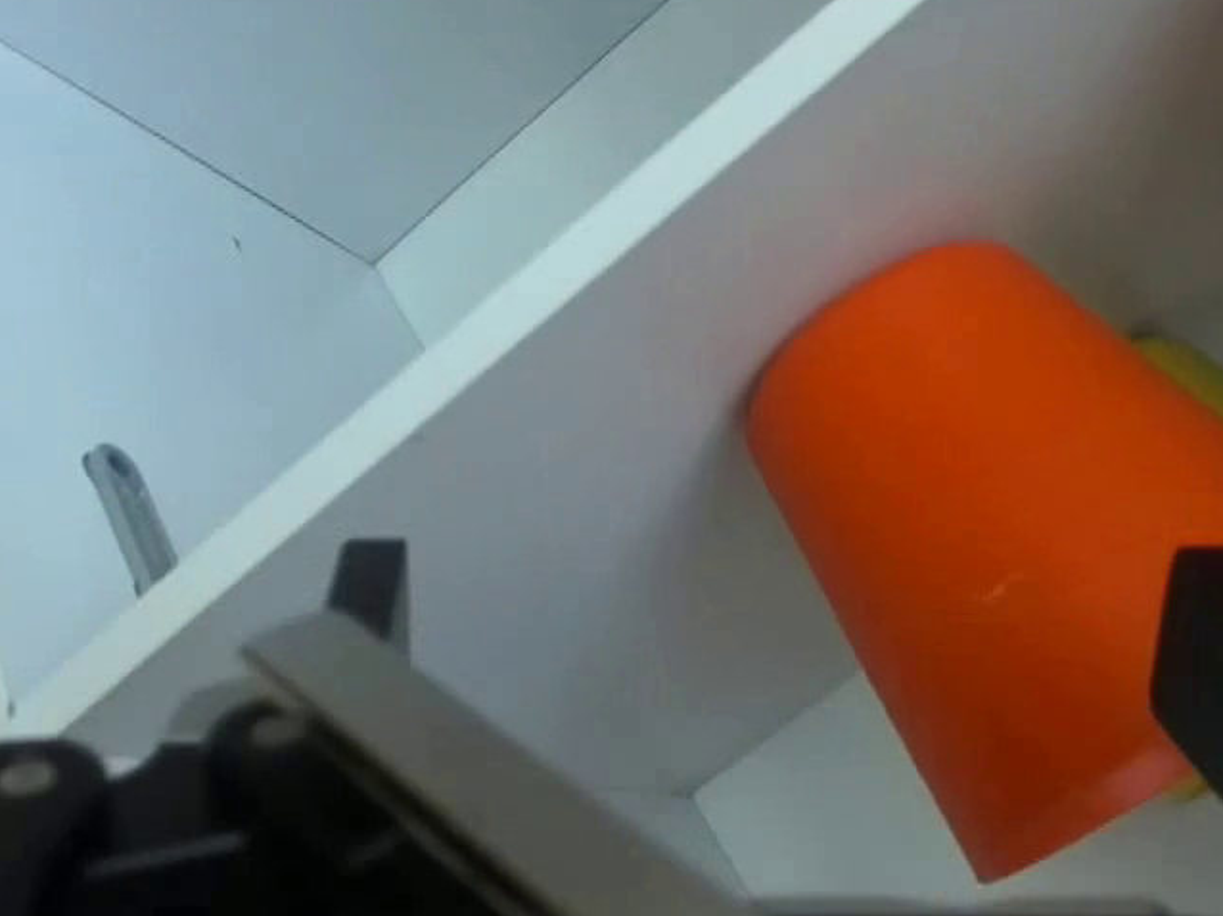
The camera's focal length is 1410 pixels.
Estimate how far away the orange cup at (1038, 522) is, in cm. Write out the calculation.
Actual size ~ 6.6 cm
Endpoints: (846, 633), (1218, 419)
Size in pixels = sqrt((1218 - 846)**2 + (633 - 419)**2) = 429 px
Depth = focal length * actual size / size in pixels = 1410 * 6.6 / 429 = 21.7 cm
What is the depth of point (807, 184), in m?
0.203
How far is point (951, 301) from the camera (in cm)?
22.7
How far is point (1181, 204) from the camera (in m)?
0.272
